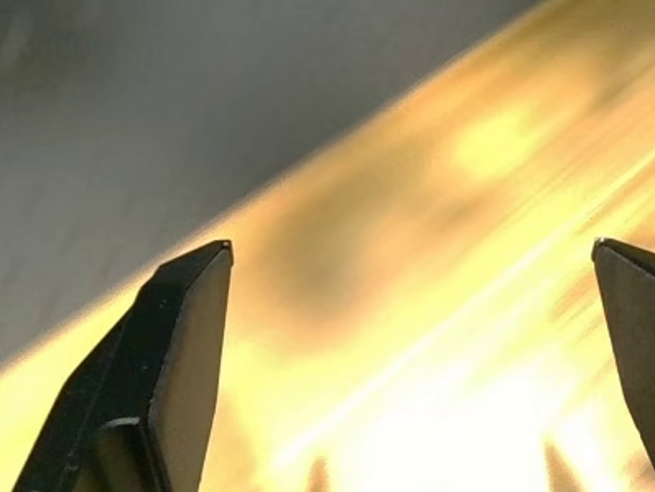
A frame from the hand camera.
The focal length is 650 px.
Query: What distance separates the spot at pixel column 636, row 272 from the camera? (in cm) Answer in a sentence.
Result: From the viewpoint of this photo, the spot at pixel column 636, row 272 is 10.9 centimetres away.
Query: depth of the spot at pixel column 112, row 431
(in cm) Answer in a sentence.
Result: From the lens, the spot at pixel column 112, row 431 is about 7.7 centimetres away.
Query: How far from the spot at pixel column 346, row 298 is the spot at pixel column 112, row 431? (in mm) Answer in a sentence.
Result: Measured in 3D, the distance from the spot at pixel column 112, row 431 to the spot at pixel column 346, row 298 is 187 millimetres.
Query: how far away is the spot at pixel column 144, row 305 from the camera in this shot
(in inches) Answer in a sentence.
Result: The spot at pixel column 144, row 305 appears at a camera distance of 4.0 inches.
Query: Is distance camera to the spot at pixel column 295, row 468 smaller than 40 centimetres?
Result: yes
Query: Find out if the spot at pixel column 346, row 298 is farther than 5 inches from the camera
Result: yes
